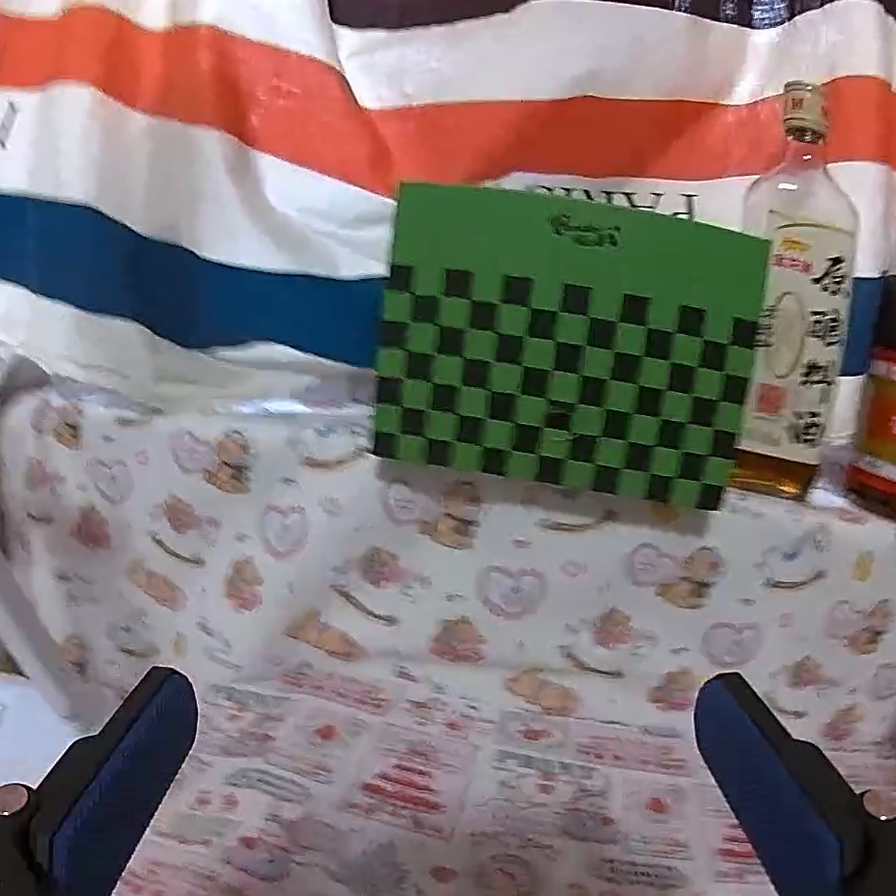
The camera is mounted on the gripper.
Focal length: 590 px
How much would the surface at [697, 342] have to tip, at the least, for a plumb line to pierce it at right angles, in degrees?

86 degrees

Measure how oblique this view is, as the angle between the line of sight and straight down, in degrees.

79 degrees

